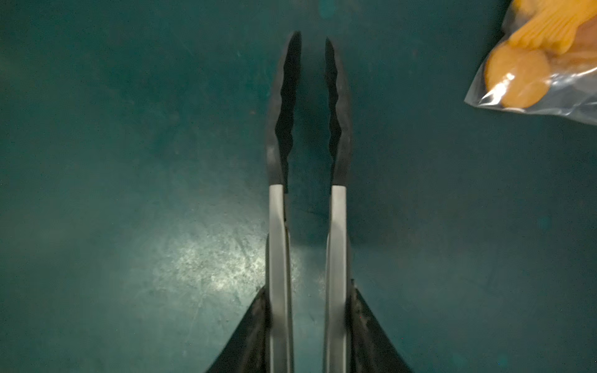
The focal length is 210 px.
Is the orange cookie near <517, 67> located at the right of the gripper, in this picture?
(a) No
(b) Yes
Answer:
b
how far do the fingers have to go forward to get to the orange cookie near <517, 67>
(a) 21.6 cm
(b) 6.0 cm
(c) 9.2 cm
(d) 14.1 cm
Answer:
c
